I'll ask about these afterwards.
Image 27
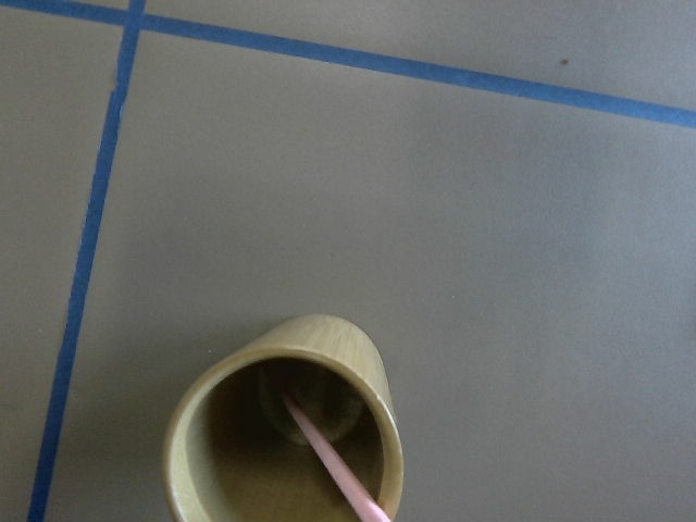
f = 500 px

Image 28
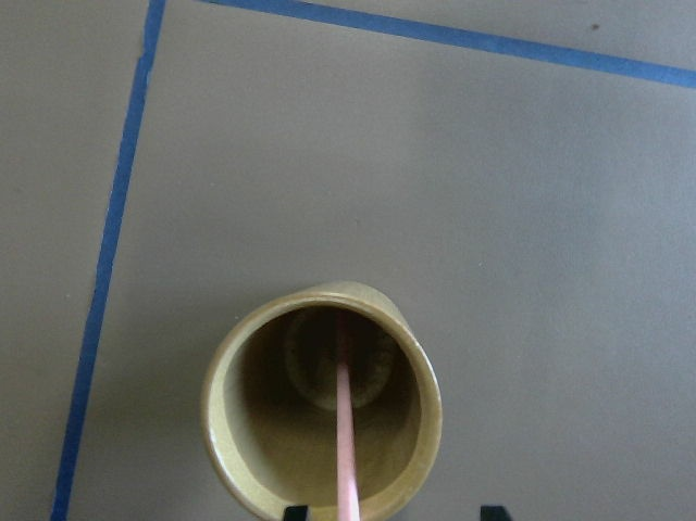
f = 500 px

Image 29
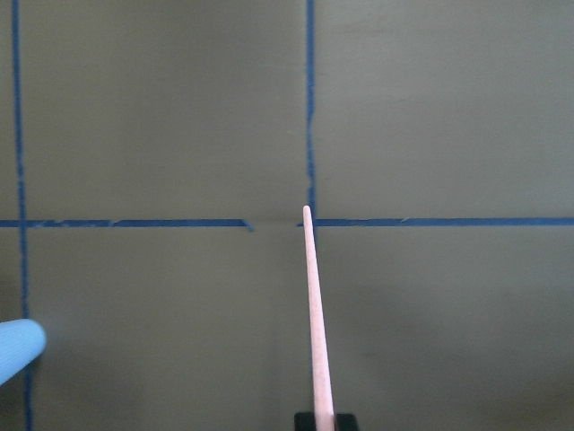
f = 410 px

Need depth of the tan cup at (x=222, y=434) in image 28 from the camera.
The camera is separated from the tan cup at (x=222, y=434) in image 28 by 17.8 centimeters.

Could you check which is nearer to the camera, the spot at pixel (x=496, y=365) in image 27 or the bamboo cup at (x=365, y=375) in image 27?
Comparing the spot at pixel (x=496, y=365) in image 27 with the bamboo cup at (x=365, y=375) in image 27, the nearer to the camera is the bamboo cup at (x=365, y=375) in image 27.

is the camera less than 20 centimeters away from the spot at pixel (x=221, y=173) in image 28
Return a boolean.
False

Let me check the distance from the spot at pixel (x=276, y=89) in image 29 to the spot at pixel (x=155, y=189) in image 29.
The direct distance between the spot at pixel (x=276, y=89) in image 29 and the spot at pixel (x=155, y=189) in image 29 works out to 20.6 centimeters.

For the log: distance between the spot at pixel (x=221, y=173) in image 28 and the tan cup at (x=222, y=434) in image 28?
Taking depth into account, the spot at pixel (x=221, y=173) in image 28 and the tan cup at (x=222, y=434) in image 28 are 17.2 centimeters apart.

